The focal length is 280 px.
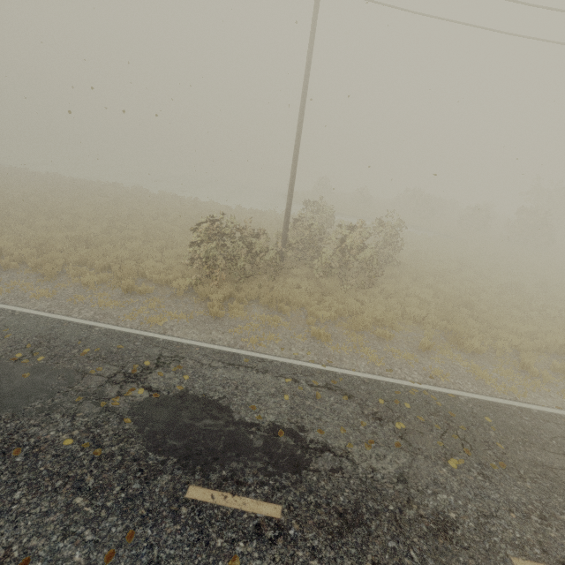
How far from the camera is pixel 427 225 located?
29688 mm

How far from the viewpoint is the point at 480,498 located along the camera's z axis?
495 cm

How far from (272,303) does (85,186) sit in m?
25.3

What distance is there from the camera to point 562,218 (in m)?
31.2

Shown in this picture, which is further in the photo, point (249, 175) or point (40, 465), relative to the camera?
point (249, 175)

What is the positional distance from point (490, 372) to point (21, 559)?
10.9 meters

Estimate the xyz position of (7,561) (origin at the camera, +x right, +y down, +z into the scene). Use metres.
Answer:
(-3.45, 3.50, 3.54)

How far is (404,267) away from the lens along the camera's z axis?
1659 centimetres

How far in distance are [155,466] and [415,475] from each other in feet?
15.1

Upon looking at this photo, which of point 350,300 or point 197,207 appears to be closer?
point 350,300

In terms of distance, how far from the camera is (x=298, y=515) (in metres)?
4.37

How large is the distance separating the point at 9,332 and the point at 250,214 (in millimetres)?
16997

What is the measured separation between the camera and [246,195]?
34250 mm

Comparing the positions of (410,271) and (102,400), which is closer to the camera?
(102,400)

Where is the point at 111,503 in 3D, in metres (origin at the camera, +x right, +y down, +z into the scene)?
(-2.54, 3.29, 4.21)

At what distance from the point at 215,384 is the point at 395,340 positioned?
6155mm

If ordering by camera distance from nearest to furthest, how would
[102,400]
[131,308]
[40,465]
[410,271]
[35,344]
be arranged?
[40,465] < [102,400] < [35,344] < [131,308] < [410,271]

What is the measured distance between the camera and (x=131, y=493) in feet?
14.3

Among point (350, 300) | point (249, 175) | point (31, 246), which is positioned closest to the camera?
point (350, 300)

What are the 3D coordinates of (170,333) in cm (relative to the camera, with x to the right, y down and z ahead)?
(-330, 150, 834)

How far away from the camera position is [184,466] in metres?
4.80
